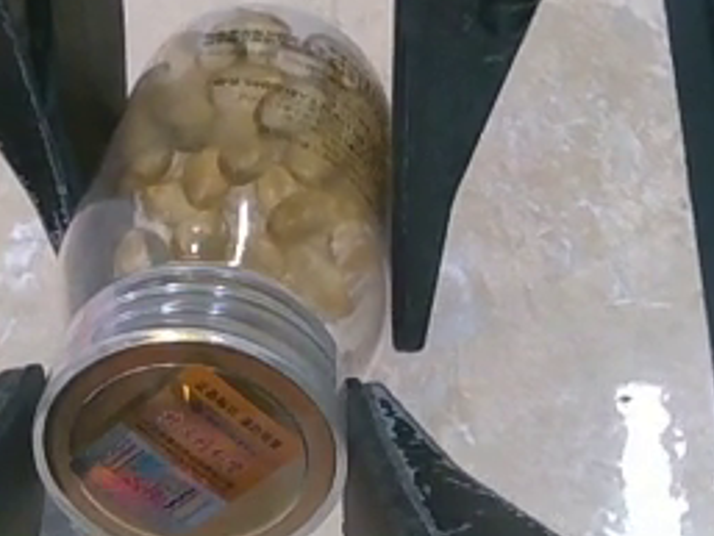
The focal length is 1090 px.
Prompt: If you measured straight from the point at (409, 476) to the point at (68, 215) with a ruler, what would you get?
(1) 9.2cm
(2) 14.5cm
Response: (1) 9.2cm

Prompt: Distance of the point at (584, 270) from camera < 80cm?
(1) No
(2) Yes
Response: (2) Yes

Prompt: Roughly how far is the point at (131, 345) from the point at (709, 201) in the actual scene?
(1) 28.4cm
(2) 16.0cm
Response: (1) 28.4cm

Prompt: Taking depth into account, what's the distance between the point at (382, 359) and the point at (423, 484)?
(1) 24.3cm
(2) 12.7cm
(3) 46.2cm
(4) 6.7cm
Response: (1) 24.3cm

